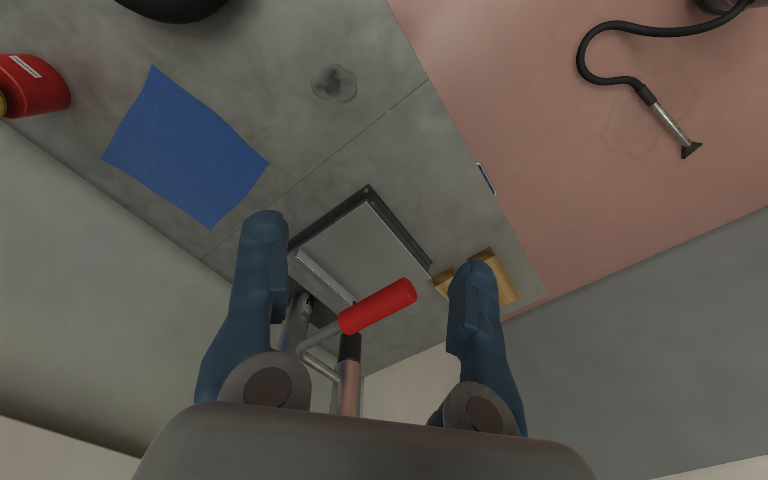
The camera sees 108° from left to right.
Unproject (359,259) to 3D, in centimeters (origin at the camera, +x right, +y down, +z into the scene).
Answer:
(-5.7, 4.5, 64.5)

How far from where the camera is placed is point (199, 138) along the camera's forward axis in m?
0.55

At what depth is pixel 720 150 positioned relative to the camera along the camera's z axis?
59.20 inches

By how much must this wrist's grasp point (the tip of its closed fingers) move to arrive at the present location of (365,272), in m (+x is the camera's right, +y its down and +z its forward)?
(-0.040, 0.071, 0.544)

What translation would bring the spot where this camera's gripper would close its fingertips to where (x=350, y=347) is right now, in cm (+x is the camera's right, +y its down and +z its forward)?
(-5.2, 17.3, 34.5)

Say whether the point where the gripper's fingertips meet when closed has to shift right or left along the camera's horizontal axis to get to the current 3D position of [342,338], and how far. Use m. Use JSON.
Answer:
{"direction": "left", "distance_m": 0.069}

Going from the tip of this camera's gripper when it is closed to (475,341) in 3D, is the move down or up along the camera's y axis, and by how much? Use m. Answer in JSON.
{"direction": "down", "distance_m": 0.026}

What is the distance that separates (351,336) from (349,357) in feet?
0.13

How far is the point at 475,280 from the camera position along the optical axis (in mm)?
112

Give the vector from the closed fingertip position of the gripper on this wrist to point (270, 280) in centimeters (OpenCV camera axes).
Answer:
(-3.0, 0.5, -4.0)

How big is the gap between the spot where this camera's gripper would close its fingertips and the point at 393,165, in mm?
496

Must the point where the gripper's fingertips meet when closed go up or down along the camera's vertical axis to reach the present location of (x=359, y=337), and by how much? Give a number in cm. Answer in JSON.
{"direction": "down", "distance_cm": 16.6}

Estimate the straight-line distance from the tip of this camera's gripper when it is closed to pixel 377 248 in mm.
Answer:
506

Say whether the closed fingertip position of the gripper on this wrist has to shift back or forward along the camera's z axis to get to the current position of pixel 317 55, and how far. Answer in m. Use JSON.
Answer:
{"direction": "forward", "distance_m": 0.358}

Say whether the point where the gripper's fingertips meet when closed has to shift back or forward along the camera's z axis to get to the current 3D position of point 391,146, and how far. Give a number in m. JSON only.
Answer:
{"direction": "forward", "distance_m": 0.446}

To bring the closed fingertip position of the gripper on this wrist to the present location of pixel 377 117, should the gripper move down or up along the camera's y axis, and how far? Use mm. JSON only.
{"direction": "up", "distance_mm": 243}

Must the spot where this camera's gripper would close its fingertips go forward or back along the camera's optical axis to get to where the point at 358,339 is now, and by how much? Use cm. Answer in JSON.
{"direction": "forward", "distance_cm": 36.6}

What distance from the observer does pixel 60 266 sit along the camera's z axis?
487mm

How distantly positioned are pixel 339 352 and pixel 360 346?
0.04m

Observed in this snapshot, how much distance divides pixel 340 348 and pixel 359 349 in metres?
0.03
